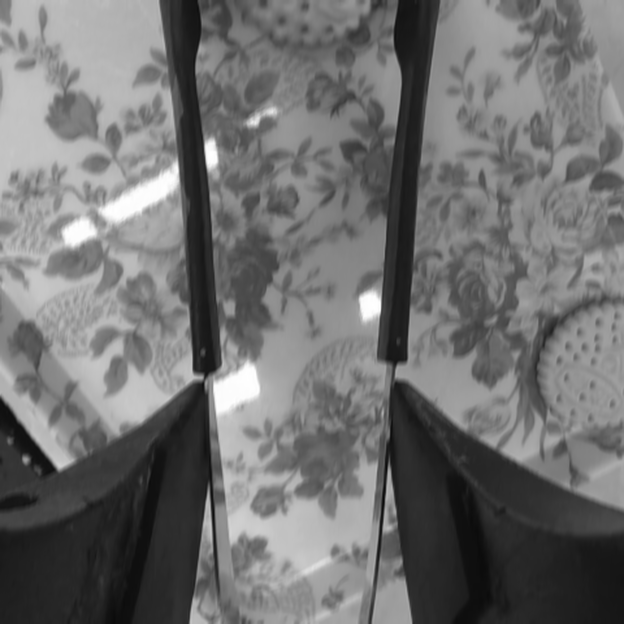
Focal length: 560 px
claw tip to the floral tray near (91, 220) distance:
3.7in
